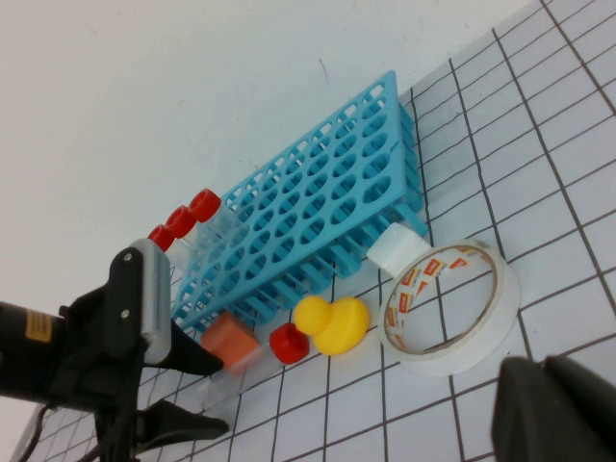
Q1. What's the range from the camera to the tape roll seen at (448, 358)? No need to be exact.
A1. Estimated at 325 millimetres.

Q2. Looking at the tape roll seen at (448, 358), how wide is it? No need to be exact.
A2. It's about 85 millimetres across.

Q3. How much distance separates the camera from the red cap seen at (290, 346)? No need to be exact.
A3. It's about 429 millimetres away.

